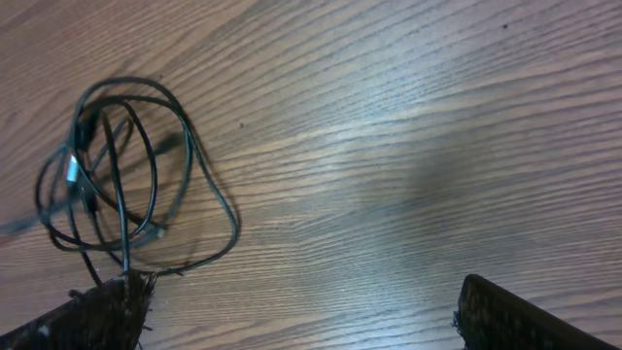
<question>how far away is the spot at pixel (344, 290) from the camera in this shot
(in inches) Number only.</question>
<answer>11.0</answer>
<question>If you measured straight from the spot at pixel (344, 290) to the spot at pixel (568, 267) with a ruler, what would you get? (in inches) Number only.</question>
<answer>6.6</answer>
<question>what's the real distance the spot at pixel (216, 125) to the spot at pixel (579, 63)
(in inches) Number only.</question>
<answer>11.0</answer>
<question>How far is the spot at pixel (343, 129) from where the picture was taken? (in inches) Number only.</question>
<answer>10.2</answer>
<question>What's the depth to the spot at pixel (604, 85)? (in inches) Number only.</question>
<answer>8.1</answer>
